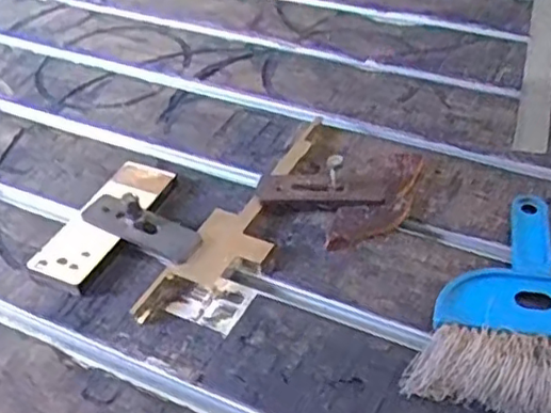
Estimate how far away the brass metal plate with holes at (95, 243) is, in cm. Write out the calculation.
Edges: (150, 165), (48, 285)
Actual size ≈ 12.1 cm
Size in pixels = √((150 − 48)² + (285 − 165)²) = 157 px
Focal length ≈ 670 px
Depth = focal length × actual size / size in pixels = 670 × 12.1 / 157 = 51.6 cm
